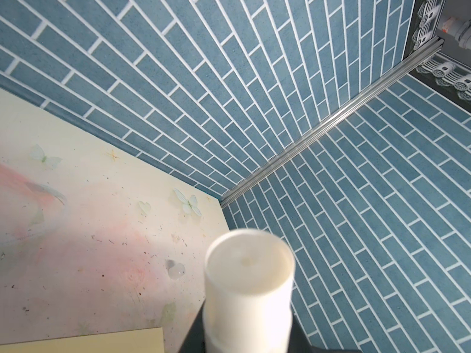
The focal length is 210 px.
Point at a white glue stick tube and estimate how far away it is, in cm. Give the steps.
Position in the image: (239, 332)
Opposite edges: (205, 290), (291, 293)
Size in the image = sqrt((291 - 205)**2 + (293 - 290)**2) = 86 px
True size ~ 2.2 cm
Distance from the camera = focal length * true size / size in the image = 210 * 2.2 / 86 = 5.4 cm
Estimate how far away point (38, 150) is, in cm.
35.4
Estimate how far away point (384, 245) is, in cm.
62.1
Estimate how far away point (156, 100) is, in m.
0.505
